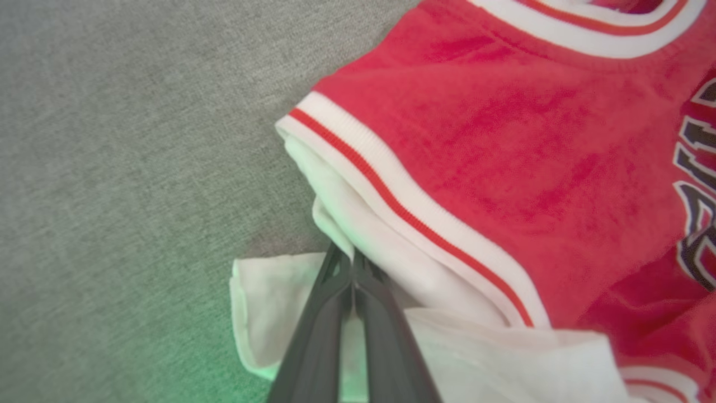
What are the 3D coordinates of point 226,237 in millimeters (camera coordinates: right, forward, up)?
(-48, 100, -17)

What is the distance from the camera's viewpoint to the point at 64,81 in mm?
104

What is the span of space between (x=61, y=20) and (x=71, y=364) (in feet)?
0.444

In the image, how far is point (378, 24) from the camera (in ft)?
0.397

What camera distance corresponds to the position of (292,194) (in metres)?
0.104

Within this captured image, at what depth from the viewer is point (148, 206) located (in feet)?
0.325

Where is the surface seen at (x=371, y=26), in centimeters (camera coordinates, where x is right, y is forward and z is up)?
(0.6, 12.0, 7.3)

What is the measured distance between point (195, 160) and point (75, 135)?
4.9cm

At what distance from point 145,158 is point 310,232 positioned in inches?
2.70

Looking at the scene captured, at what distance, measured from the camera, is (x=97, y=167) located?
0.327 feet

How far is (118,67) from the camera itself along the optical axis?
0.107 metres

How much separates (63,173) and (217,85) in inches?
2.62

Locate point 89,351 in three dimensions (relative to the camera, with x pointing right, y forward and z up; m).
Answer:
(-0.094, 0.091, -0.056)

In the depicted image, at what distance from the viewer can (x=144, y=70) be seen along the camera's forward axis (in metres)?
0.108

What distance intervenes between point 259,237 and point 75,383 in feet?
0.269

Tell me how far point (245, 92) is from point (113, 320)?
0.316ft

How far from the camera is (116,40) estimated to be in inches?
4.25

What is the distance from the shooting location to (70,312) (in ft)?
0.301
